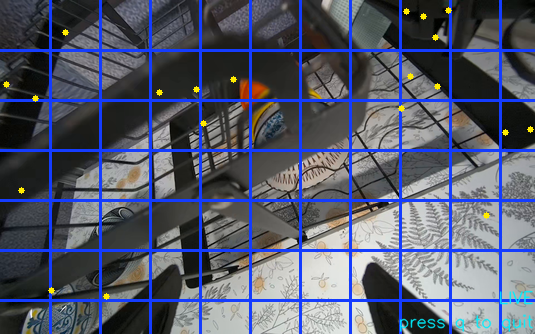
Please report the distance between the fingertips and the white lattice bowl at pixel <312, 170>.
0.20 m.
